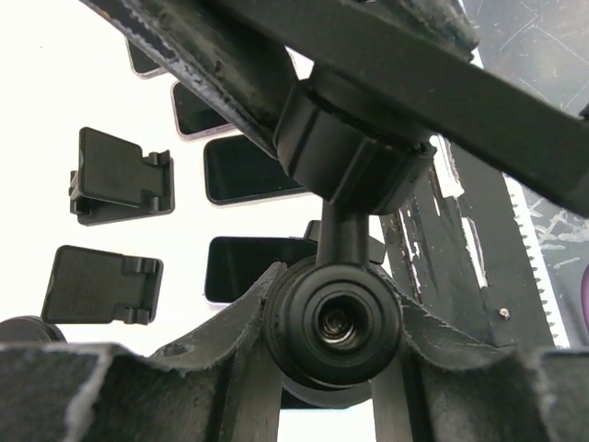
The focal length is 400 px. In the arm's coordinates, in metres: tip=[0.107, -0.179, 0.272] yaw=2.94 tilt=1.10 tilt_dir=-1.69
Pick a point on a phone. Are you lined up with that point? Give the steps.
Phone: at (246, 177)
Going straight down, the gripper lands at: (369, 293)
Gap right in the picture: about -0.131 m
Gap up in the picture: about 0.125 m
Picture right, in the arm's axes = (cos(yaw), sin(yaw)) = (cos(2.94), sin(2.94)) = (-0.980, 0.200)
Picture up, in the arm's axes = (-sin(yaw), cos(yaw)) = (-0.200, -0.980)
Move = gap right * picture right + gap up * picture up = -0.131 * (-0.980, 0.200) + 0.125 * (-0.200, -0.980) = (0.103, -0.149) m
Target = tip + move = (0.107, -0.179) + (0.103, -0.149) = (0.210, -0.328) m
Distance to move = sqrt(0.103^2 + (-0.149)^2) = 0.181 m
Lined up (within 0.02 m)? 0.181 >= 0.02, so no
